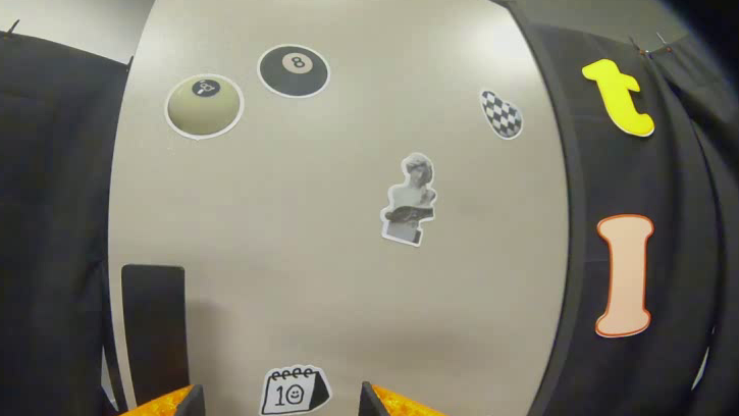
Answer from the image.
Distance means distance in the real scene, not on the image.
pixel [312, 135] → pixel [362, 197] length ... 2.2in
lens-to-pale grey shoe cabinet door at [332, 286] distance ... 7.7in
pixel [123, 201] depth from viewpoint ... 6.1in
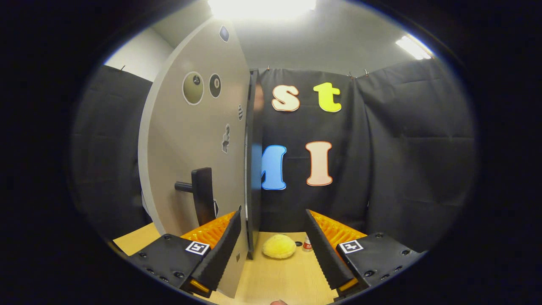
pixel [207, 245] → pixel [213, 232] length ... 1.2in
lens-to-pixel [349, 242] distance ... 2.7in
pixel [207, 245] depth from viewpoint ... 2.6in
